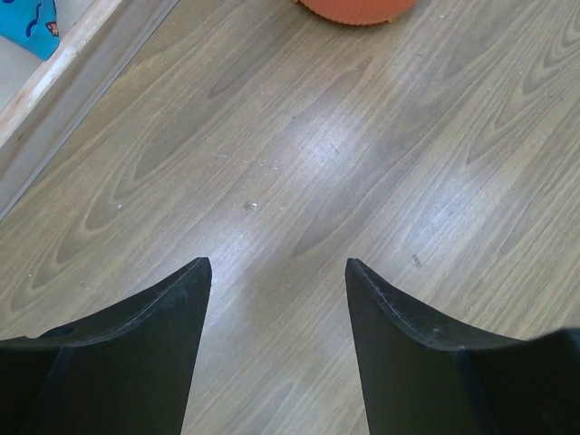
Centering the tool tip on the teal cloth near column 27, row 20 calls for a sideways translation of 16.7 cm to the left.
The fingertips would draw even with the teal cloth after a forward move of 16.7 cm.
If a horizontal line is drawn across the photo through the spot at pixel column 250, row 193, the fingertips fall below it.
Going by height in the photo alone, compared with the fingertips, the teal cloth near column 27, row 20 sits higher.
